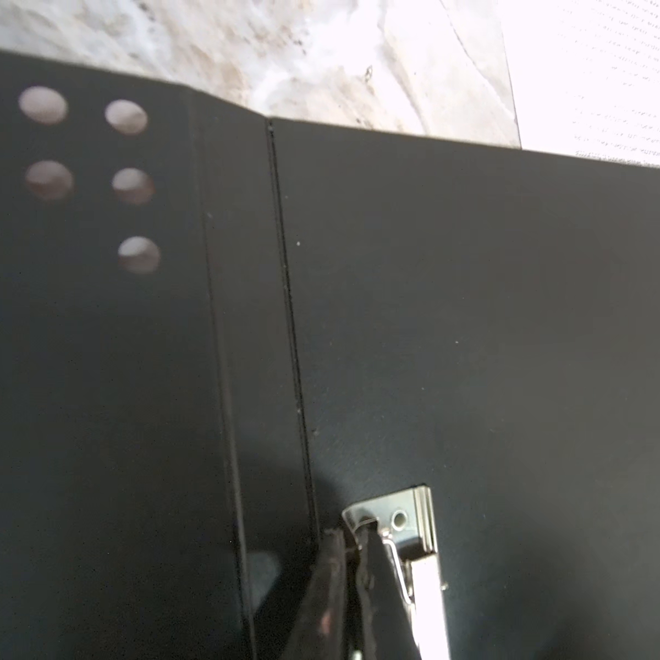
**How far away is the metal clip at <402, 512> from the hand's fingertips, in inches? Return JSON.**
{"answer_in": 0.8}

